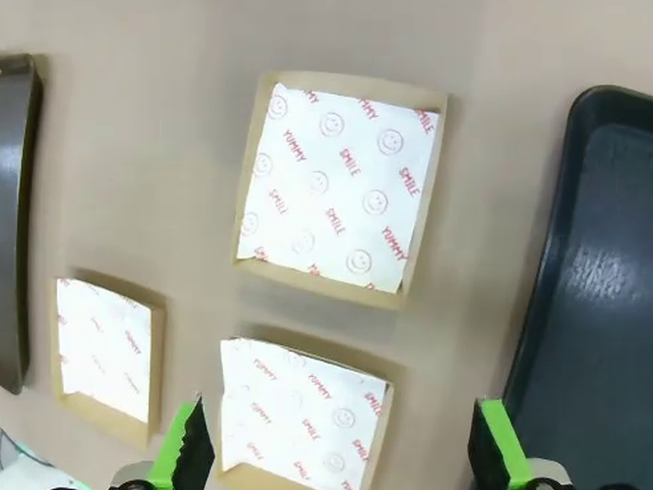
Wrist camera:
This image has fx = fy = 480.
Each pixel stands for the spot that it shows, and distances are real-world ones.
* **d(the spot at column 243, row 169, the spot at column 353, row 226):** 3.5 inches
* **camera range to the black tray seen at column 649, row 310:** 10.8 inches
* **viewer distance to the spot at column 409, row 389:** 13.3 inches
* **distance from camera to the spot at column 329, row 33:** 13.0 inches
* **the spot at column 353, row 226 camera depth:** 13.4 inches
